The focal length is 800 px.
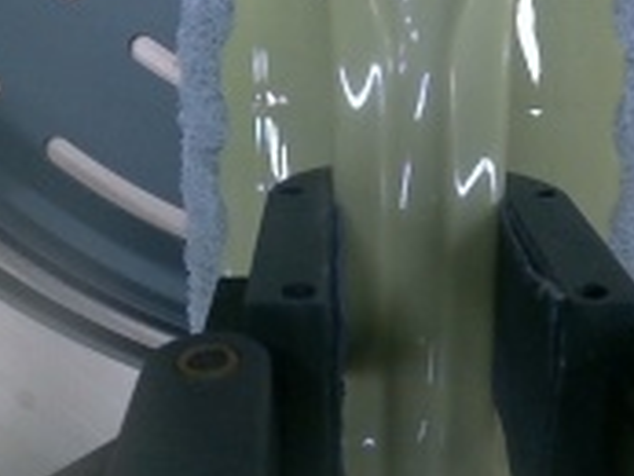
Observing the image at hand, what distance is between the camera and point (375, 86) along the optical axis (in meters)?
0.094

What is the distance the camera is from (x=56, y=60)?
0.779 feet

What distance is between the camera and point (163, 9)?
9.13 inches

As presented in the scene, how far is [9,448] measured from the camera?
26.1 centimetres

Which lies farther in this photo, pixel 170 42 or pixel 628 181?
pixel 170 42

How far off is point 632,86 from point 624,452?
0.063 meters

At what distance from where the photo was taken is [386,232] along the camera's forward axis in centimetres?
9.6

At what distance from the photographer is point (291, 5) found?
0.112 metres

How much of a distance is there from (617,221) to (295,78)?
0.058 meters

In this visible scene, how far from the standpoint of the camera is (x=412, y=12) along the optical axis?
3.65 inches

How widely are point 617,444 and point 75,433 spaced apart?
21.2 cm

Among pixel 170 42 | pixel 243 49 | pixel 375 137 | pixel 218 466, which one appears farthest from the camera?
pixel 170 42

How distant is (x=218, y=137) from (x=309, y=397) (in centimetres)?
6.2

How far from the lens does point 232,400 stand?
6.8 centimetres

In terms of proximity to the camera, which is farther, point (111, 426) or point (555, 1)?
point (111, 426)

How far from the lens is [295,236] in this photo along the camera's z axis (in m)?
0.089

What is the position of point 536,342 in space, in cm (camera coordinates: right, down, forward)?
(2.3, 1.1, 8.2)

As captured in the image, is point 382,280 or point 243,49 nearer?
point 382,280

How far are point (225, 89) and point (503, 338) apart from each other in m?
0.059

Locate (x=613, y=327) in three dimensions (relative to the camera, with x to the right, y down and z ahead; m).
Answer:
(0.029, 0.009, 0.077)

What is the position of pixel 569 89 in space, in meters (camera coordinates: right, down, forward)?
(0.038, -0.023, 0.118)

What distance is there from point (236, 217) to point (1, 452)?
17.1 centimetres

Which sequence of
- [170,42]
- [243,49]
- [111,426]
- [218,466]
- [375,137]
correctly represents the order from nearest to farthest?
[218,466], [375,137], [243,49], [170,42], [111,426]
